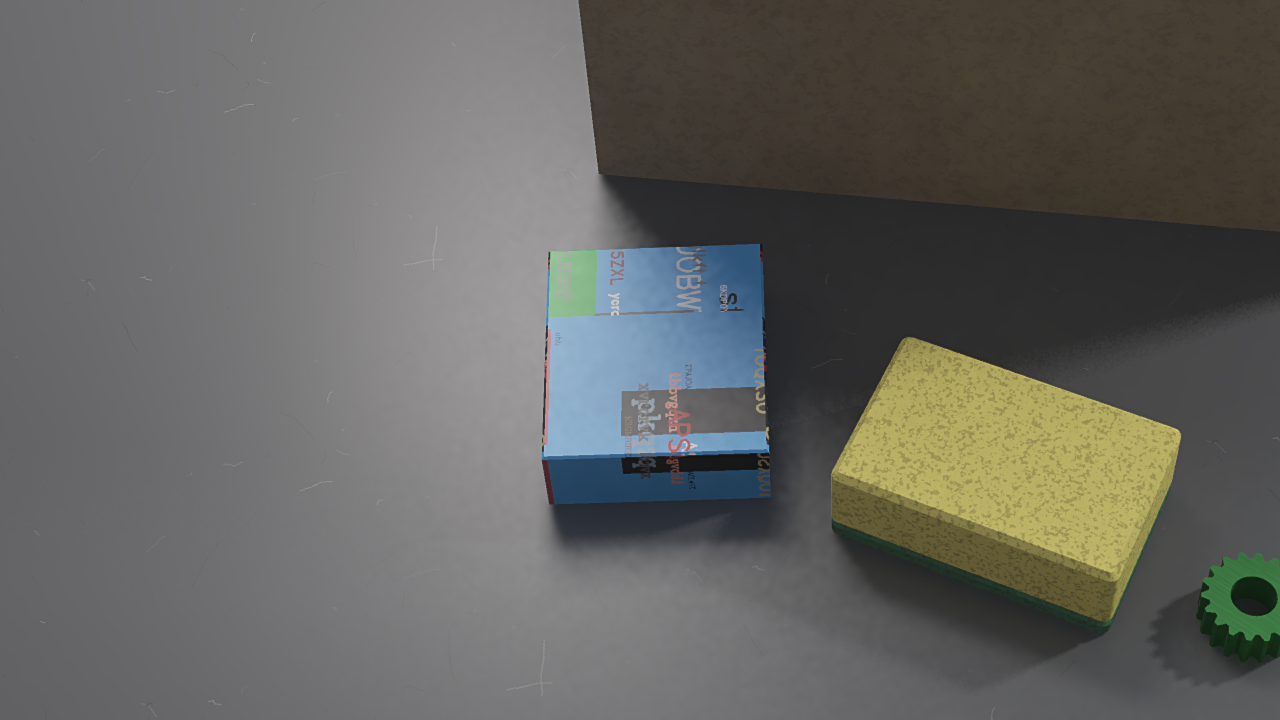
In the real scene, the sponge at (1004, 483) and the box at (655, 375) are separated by 11.8 cm, point to point.
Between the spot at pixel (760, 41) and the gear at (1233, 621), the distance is 24.1 cm.
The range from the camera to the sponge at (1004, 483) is 74.5 cm.
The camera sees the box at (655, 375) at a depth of 78.5 cm.
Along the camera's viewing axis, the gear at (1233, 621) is 73.5 cm out.
